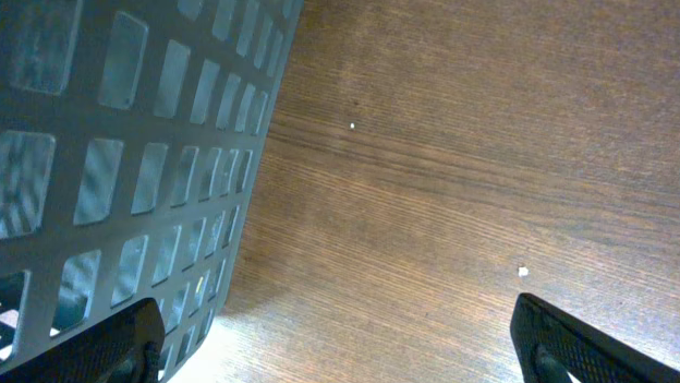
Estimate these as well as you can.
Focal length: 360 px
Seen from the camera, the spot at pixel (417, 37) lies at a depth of 24.8 centimeters.
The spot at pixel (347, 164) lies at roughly 26.3 centimeters from the camera.
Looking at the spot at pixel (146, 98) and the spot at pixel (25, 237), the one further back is the spot at pixel (146, 98).
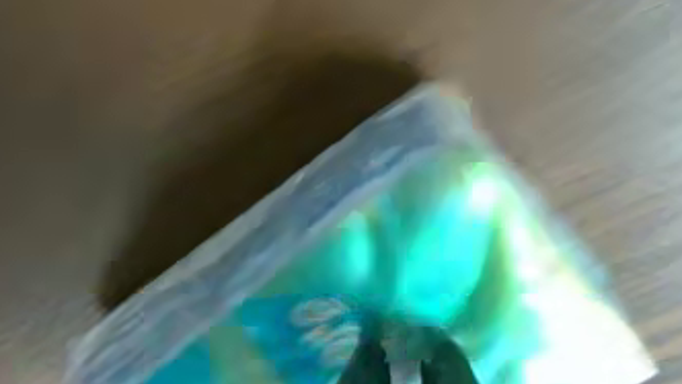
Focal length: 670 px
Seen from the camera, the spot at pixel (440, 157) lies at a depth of 8.9 centimeters.
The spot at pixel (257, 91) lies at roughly 10.3 centimeters from the camera.
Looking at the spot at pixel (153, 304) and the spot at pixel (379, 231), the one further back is the spot at pixel (153, 304).
